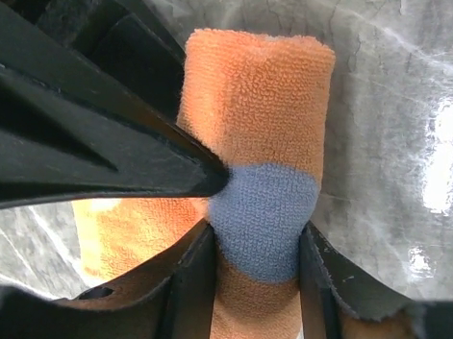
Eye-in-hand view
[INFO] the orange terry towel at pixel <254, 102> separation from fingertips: 5 cm
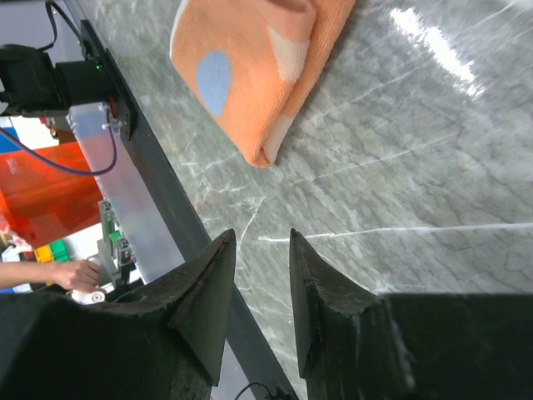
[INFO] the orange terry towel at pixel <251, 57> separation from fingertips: 11 cm
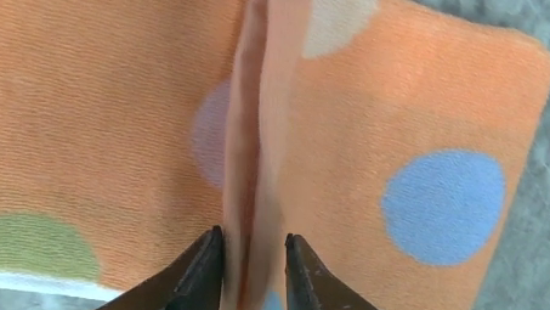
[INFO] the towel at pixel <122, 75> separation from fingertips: 7 cm
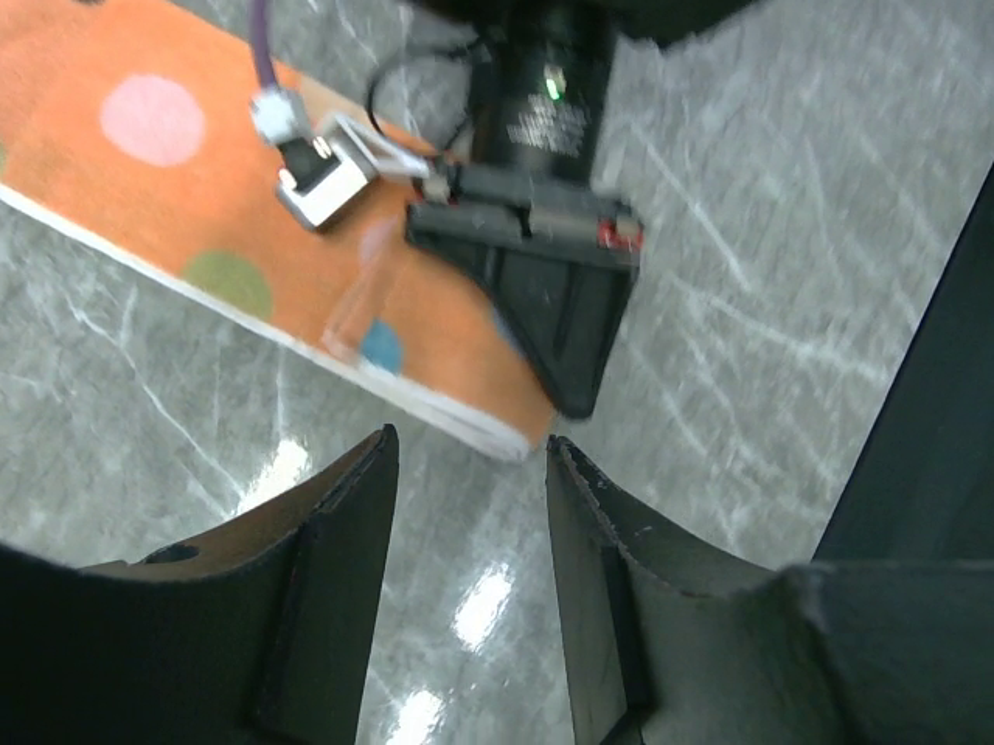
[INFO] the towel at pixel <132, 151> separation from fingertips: 25 cm
